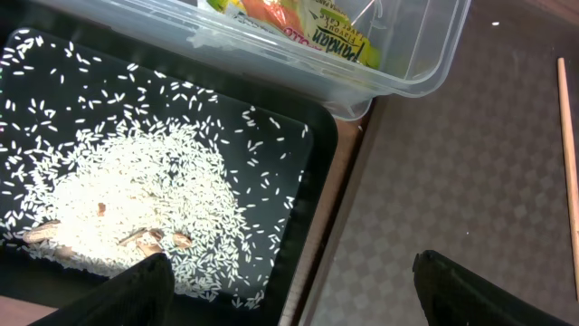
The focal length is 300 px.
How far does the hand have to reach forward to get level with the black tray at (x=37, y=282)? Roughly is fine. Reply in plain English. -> The gripper's remaining advance to be level with the black tray at (x=37, y=282) is 8 centimeters.
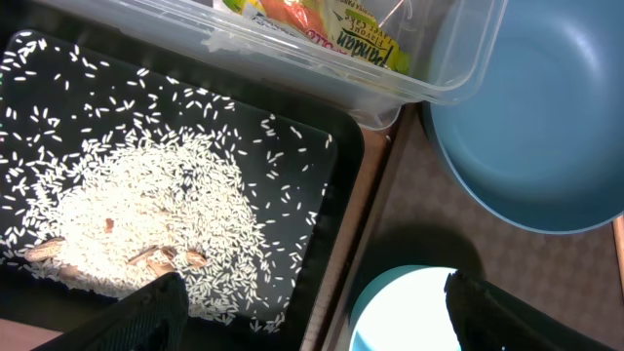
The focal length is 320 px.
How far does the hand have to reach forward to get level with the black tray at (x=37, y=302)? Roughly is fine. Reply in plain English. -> The gripper's remaining advance to be level with the black tray at (x=37, y=302) is 8 centimeters.
